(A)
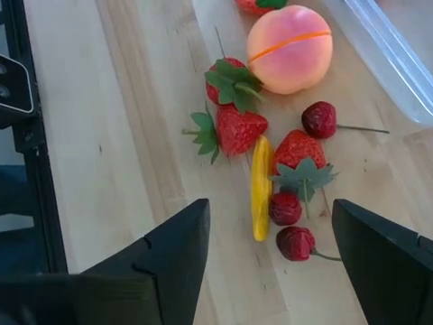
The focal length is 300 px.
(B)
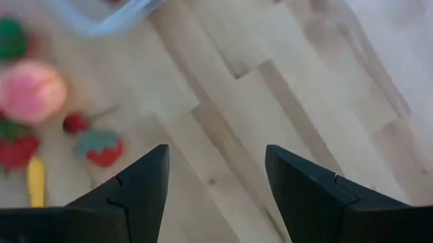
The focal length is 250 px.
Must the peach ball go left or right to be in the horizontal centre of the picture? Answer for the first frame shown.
left
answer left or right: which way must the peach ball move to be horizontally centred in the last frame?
right
